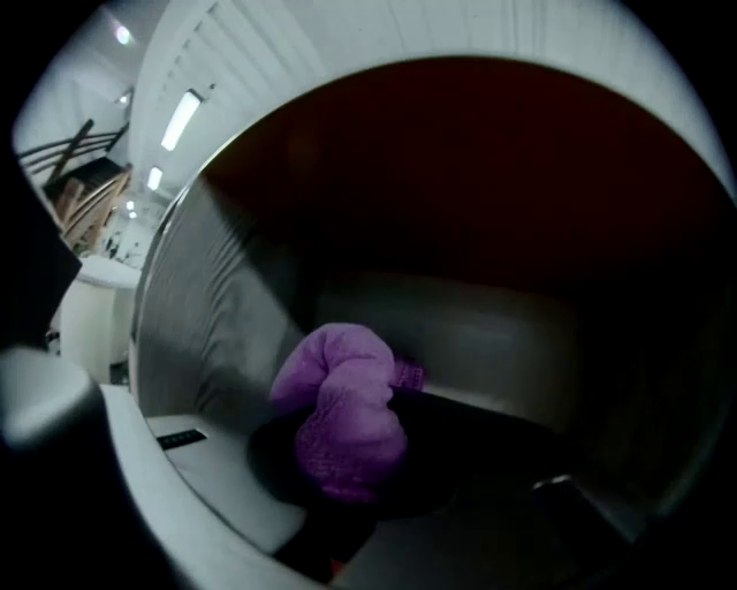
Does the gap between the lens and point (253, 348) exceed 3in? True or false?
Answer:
True
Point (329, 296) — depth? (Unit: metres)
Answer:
I'd estimate 0.165m.
